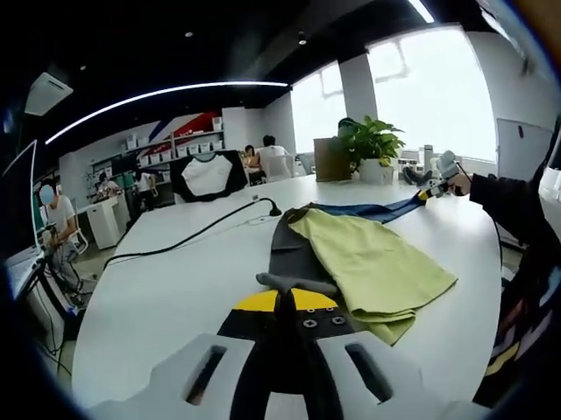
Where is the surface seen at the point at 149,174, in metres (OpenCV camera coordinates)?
(-3.507, -0.860, 3.720)

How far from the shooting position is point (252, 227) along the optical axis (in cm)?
49.2

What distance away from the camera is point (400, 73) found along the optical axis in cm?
165.8

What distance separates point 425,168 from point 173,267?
122.6cm

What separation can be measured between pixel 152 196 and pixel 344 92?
4.76m

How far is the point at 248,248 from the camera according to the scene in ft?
1.25

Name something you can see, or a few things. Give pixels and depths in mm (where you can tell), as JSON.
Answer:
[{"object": "white desk", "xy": [166, 289], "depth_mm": 246}, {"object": "garment", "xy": [368, 262], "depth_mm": 269}, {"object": "black cable", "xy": [190, 237]}]

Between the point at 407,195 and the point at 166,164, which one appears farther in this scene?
the point at 166,164

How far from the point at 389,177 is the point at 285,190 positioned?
1.849ft

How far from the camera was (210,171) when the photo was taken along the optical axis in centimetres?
105.2

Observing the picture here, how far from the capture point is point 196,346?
2.00 inches

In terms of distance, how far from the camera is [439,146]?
161.0 cm

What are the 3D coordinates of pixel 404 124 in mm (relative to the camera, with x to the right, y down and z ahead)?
(1611, -1139, 1949)

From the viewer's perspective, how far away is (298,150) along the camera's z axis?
4.27m

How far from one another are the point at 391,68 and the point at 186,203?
2.96 meters

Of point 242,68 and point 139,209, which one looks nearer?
point 242,68

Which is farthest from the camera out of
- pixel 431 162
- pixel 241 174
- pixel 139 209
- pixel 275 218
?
pixel 139 209

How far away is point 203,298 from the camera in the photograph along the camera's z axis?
0.759 feet
